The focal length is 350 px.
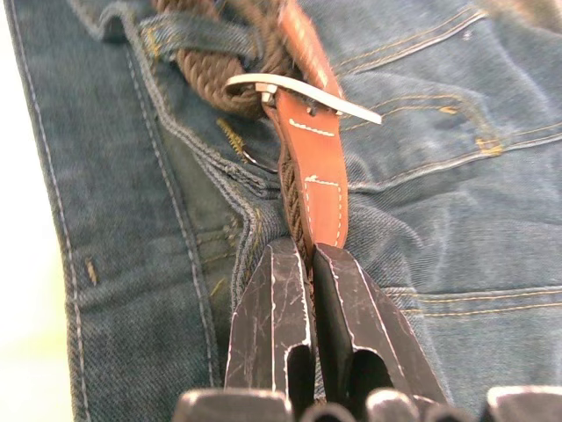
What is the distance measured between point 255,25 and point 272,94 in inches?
1.43

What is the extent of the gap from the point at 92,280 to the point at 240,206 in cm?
5.5

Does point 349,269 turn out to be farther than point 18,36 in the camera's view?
No

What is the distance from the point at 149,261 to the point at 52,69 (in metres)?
0.091

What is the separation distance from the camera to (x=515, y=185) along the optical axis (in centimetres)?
17.8

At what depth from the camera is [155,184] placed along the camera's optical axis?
0.130 metres

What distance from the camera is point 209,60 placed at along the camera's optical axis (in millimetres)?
125

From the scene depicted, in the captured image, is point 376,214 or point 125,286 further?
point 376,214

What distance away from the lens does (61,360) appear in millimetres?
104

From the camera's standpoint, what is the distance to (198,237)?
12.4cm

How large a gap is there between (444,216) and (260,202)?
0.308 ft

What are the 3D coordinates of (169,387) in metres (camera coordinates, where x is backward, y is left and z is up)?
(-0.104, 0.034, -0.054)

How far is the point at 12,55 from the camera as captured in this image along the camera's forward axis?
5.42 inches

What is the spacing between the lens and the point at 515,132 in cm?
19.0

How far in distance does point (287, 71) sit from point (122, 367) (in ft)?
0.350

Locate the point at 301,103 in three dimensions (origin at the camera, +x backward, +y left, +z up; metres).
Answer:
(-0.110, -0.007, 0.034)

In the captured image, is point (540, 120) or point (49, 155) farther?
point (540, 120)

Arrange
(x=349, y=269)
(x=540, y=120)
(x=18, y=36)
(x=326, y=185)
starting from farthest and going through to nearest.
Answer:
(x=540, y=120) > (x=18, y=36) > (x=326, y=185) > (x=349, y=269)

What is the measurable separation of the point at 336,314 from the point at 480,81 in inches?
7.59

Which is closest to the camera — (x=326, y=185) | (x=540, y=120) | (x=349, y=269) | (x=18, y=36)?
(x=349, y=269)

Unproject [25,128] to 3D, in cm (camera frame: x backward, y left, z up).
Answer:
(-12.9, 9.7, 3.0)

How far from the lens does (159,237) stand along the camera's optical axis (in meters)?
0.122

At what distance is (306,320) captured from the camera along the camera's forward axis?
0.207ft
